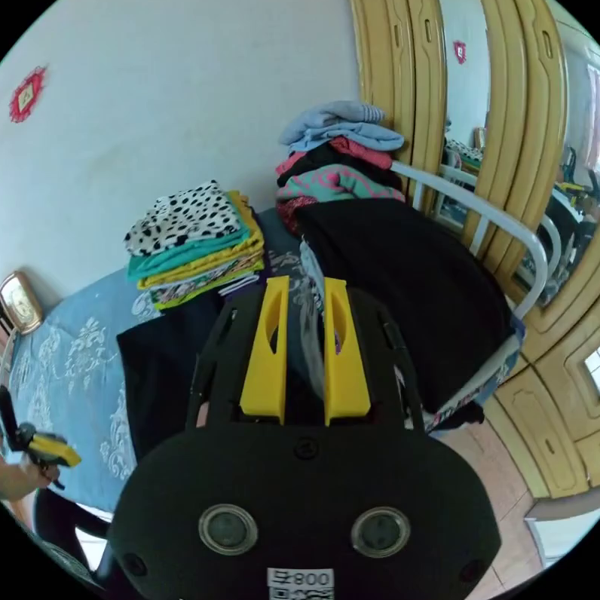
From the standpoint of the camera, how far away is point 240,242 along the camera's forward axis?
2.003ft

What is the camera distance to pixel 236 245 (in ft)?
2.007

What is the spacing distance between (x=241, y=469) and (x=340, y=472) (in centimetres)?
2.5

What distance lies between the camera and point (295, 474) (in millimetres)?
42

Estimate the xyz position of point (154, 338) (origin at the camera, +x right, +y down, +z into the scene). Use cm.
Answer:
(-35.1, 9.8, 44.2)

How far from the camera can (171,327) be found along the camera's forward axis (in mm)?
461

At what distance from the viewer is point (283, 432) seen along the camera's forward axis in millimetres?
51

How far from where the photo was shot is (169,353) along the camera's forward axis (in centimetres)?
43.0

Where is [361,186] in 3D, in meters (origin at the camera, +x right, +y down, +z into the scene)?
(0.237, -0.436, 0.726)

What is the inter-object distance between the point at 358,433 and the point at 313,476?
0.055 feet

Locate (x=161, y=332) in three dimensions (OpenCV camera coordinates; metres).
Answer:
(-0.336, 0.083, 0.451)

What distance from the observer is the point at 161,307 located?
59.7 cm

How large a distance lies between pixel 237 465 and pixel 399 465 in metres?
0.042

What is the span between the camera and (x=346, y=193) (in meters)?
0.748

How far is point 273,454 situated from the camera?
0.046 m

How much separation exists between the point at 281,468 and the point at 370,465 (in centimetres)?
2.2
